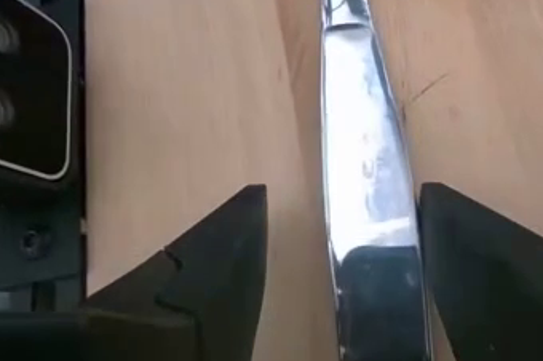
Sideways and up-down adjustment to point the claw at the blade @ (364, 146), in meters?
right 0.003 m, then up 0.011 m
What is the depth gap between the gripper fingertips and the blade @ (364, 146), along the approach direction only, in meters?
0.006 m
